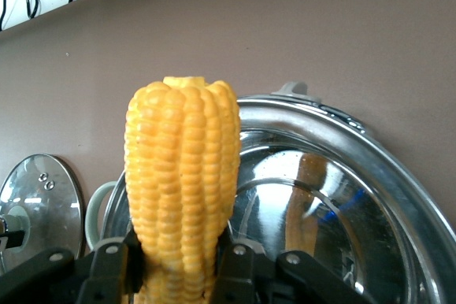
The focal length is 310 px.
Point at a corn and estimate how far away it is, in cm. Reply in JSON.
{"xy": [183, 123], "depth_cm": 11.3}
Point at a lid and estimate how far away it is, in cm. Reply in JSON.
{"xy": [324, 193], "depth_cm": 22.7}
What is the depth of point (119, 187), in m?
0.243
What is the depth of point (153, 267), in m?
0.123
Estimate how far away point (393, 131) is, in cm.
27.6
